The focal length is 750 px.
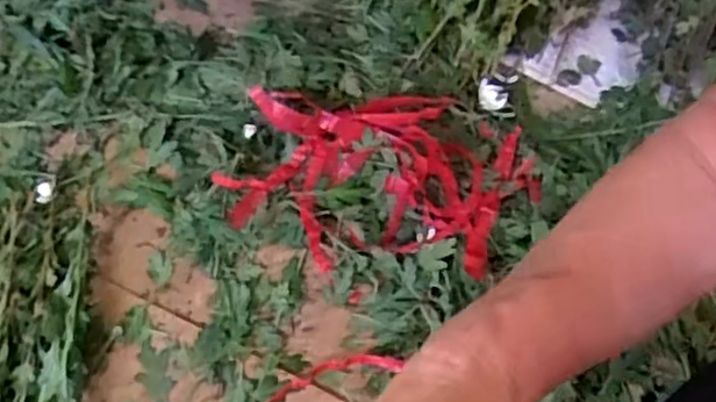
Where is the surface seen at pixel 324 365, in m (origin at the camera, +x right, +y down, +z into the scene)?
(-0.032, 0.160, 0.727)

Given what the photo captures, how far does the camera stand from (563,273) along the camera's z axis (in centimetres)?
30.1

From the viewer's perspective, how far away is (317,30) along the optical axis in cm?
86.7

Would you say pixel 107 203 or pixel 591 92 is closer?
pixel 107 203

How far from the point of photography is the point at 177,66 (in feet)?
2.71

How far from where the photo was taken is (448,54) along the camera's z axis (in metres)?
0.87

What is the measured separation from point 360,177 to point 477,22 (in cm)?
21.5

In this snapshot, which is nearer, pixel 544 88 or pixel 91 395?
pixel 91 395

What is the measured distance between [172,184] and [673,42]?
57.9 centimetres

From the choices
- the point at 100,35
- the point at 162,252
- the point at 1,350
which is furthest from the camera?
the point at 100,35

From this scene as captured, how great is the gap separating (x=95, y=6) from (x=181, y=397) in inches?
17.95

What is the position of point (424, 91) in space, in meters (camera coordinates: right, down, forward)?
(0.074, -0.122, 0.834)

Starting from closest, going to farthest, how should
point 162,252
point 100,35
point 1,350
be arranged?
point 1,350 → point 162,252 → point 100,35

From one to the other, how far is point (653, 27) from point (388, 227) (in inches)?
16.07

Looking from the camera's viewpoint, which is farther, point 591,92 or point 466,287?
point 591,92

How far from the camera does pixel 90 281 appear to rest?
2.458 feet

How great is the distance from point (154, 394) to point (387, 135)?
0.35m

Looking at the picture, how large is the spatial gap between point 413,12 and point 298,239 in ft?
1.02

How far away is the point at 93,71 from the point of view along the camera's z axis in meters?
0.83

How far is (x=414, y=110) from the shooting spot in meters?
0.80

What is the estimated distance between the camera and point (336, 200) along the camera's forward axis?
0.78m

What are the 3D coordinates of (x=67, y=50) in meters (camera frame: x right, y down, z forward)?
(-0.323, -0.167, 0.832)

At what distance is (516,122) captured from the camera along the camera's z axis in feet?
2.71
